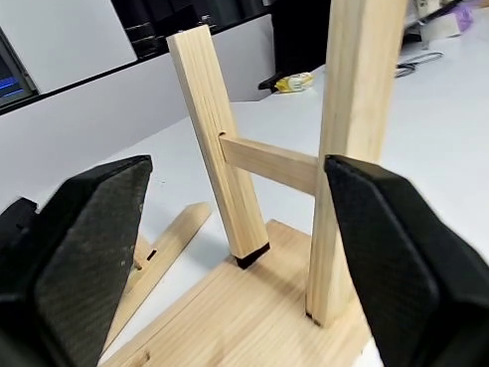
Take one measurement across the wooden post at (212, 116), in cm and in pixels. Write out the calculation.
Physical size ≈ 21.7 cm
Opposite edges: (187, 32), (255, 259)
Apparent size = √((255 - 187)² + (259 - 32)²) = 237 px
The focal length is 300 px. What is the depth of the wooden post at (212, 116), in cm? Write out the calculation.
Distance from the camera = focal length · physical size / apparent size = 300 · 21.7 / 237 = 27.5 cm
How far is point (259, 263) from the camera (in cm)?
28.1
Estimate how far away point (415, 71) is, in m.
0.679
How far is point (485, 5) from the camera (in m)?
0.982
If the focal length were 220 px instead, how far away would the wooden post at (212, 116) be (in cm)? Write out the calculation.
Distance from the camera = focal length · physical size / apparent size = 220 · 21.7 / 237 = 20.1 cm
